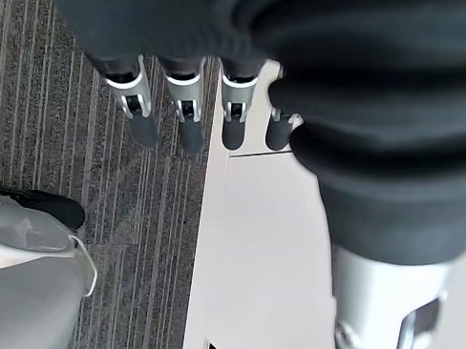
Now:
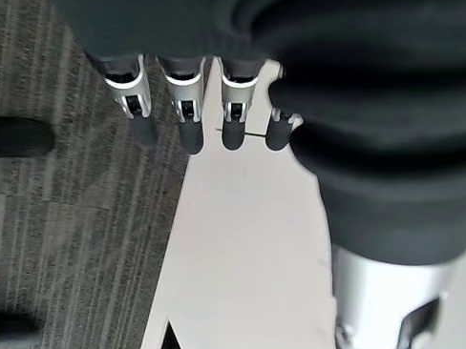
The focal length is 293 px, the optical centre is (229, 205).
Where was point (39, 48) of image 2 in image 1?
[70, 105]
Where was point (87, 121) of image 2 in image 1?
[114, 165]
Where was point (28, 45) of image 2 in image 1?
[60, 104]
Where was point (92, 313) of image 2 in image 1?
out of view
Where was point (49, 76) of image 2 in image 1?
[79, 129]
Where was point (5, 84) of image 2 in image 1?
[41, 139]
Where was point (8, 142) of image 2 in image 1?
[45, 192]
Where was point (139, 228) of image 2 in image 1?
[166, 259]
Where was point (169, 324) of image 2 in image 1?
[211, 346]
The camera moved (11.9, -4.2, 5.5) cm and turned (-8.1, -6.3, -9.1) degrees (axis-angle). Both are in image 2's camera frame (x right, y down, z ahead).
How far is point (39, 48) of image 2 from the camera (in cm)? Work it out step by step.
In image 1: (70, 105)
Lens distortion: small
With the camera's turn undone = (70, 105) rotated by (8.1, 6.3, 9.1) degrees = (122, 40)
Disparity in x = 122 - 39 = 83 px
Pixels from centre = 122 - 229 = -107 px
Depth = (focal length * move right - pixels from centre * move ahead) / disparity = (293 * 11.9 - (-107) * 5.5) / 83 = (3486.7 - (-588.5)) / 83 = 4075.2 / 83 = 49.1 cm
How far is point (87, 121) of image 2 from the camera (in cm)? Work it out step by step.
In image 1: (114, 165)
Lens distortion: small
With the camera's turn undone = (114, 165) rotated by (8.1, 6.3, 9.1) degrees = (157, 109)
Disparity in x = 157 - 87 = 70 px
Pixels from centre = 157 - 229 = -72 px
Depth = (focal length * move right - pixels from centre * move ahead) / disparity = (293 * 11.9 - (-72) * 5.5) / 70 = (3486.7 - (-396)) / 70 = 3882.7 / 70 = 55.5 cm
